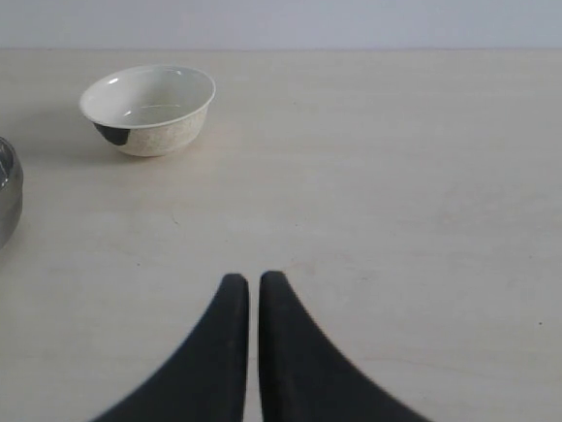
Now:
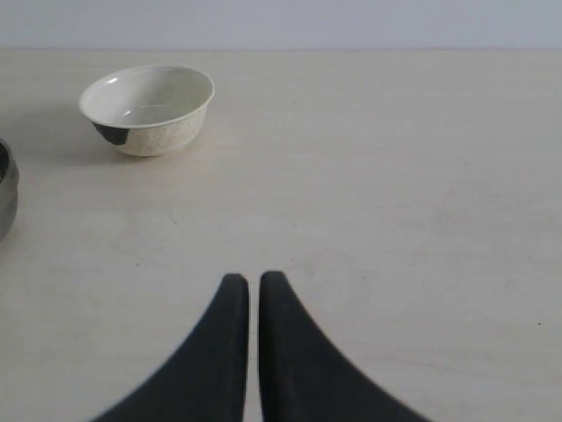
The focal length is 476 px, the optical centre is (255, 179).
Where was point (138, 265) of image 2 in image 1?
[139, 265]
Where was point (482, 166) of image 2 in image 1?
[482, 165]
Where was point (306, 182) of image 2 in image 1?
[307, 182]
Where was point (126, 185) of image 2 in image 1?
[127, 186]
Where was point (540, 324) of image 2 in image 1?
[540, 324]
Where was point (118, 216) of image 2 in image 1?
[119, 217]
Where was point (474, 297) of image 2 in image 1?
[474, 297]
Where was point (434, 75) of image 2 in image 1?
[435, 73]
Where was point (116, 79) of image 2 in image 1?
[117, 79]
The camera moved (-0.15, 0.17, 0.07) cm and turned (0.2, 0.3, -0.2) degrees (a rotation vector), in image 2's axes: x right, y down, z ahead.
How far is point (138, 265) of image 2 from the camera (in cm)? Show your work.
In image 1: (139, 265)
Lens distortion: small
Without the rotation = (139, 265) rotated by (-0.2, -0.3, 0.2) degrees = (136, 266)
Shift in x = 136 - 138 = -2 px, too small to triangulate
Estimated depth ≈ 35.3 cm
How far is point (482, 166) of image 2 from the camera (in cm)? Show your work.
In image 1: (482, 165)
Lens distortion: small
Without the rotation = (482, 165) rotated by (-0.2, -0.3, 0.2) degrees = (479, 167)
Shift in x = 479 - 482 = -3 px, too small to triangulate
Estimated depth ≈ 43.1 cm
